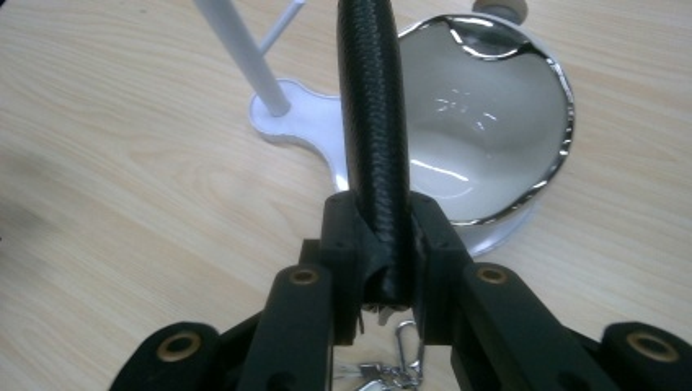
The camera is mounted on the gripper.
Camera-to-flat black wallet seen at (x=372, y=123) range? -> 98 millimetres
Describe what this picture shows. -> A black gripper holds a dark, textured, leather-like item above a light wood-grain surface, with a shiny-rimmed white container, a white stand and a metal clip with small metal pieces nearby.
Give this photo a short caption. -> Gripper holding a black textured item
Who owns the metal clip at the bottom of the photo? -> I can't tell from the photo who owns it.
